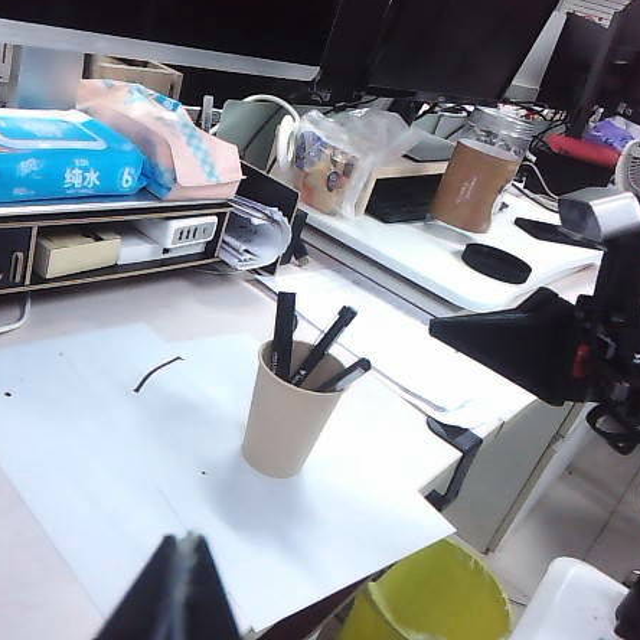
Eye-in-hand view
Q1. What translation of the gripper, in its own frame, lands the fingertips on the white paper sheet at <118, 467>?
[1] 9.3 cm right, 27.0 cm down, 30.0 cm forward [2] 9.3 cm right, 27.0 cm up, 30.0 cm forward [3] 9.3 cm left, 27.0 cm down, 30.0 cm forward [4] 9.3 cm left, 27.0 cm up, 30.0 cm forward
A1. 3

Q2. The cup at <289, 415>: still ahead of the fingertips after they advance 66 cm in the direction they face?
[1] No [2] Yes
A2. 1

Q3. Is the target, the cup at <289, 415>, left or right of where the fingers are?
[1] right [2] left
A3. 1

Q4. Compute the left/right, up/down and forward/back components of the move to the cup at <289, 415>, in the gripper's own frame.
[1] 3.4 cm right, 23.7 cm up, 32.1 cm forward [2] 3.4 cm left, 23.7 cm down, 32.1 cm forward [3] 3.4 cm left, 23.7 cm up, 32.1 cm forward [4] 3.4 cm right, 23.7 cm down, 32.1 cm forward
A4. 4

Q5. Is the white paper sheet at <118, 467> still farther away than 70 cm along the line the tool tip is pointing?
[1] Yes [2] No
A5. 2

